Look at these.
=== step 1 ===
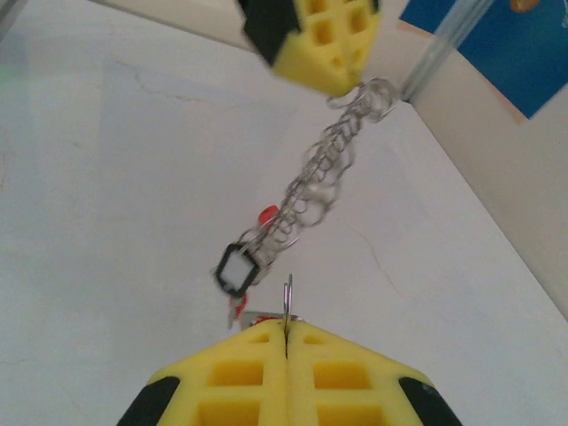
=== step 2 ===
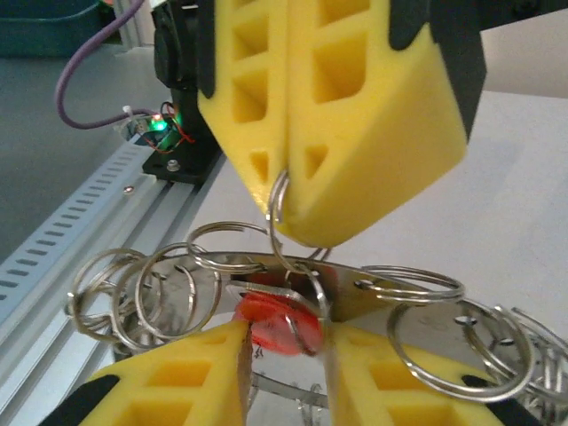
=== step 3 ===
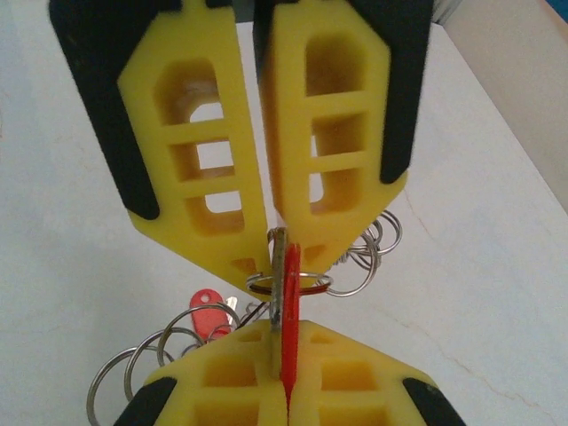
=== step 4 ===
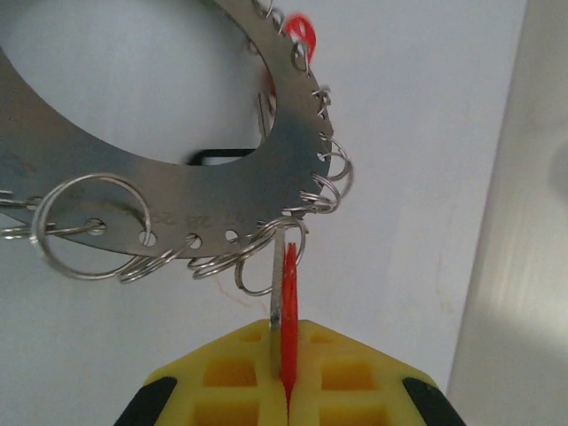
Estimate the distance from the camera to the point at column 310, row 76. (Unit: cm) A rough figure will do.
approx. 17 centimeters
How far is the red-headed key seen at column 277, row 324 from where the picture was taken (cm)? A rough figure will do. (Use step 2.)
approx. 9 centimeters
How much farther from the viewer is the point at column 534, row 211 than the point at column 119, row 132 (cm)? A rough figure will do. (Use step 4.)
approx. 20 centimeters
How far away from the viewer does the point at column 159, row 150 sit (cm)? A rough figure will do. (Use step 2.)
approx. 38 centimeters
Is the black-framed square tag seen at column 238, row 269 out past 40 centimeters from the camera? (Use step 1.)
no
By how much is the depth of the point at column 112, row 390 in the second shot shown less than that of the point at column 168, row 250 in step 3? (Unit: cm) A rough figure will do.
18 centimeters
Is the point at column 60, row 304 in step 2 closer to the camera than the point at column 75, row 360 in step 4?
no
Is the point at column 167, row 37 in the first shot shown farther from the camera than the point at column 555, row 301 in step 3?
yes
